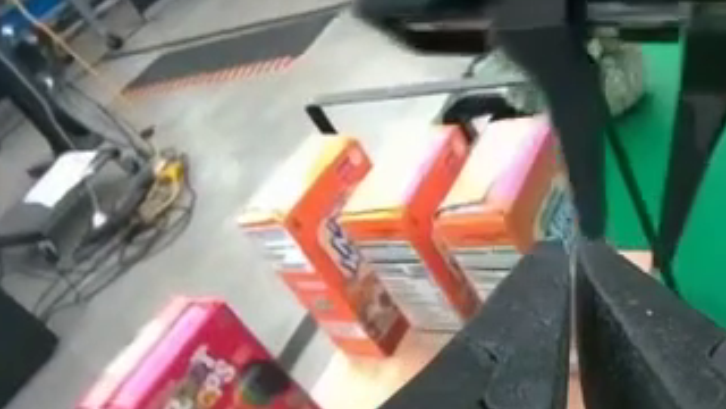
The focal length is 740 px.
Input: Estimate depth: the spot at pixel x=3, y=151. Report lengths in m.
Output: 4.431 m
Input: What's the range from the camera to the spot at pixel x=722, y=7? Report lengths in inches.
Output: 7.9 in
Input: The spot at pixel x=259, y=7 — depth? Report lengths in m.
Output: 4.499 m
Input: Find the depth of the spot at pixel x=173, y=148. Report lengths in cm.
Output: 344.1 cm
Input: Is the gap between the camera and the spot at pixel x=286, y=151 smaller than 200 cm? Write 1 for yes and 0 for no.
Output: 0
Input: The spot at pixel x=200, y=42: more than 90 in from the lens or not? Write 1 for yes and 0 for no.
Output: 1
